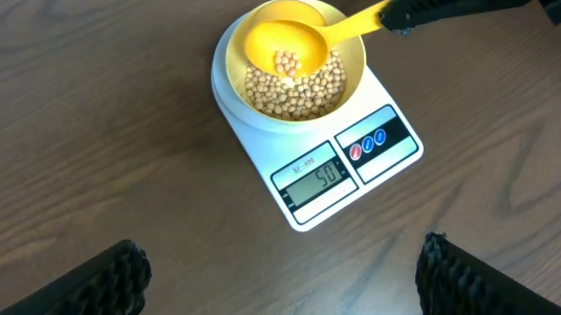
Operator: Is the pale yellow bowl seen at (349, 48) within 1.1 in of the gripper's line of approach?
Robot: no
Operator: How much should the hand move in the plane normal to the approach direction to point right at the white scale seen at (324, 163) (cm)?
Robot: It's 4.0 cm right and 9.2 cm down in the gripper's frame.
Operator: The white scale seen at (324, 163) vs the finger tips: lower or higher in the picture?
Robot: The white scale seen at (324, 163) is higher in the picture.
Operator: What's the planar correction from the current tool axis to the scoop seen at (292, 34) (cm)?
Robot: The in-plane displacement from the gripper axis to the scoop seen at (292, 34) amounts to 0.7 cm right and 3.1 cm up.
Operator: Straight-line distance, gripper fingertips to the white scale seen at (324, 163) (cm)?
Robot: Approximately 23.5 cm.
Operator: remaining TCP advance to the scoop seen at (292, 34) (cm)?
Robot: 19.4 cm.
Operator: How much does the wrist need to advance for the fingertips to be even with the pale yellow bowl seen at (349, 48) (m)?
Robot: 0.242 m ahead.
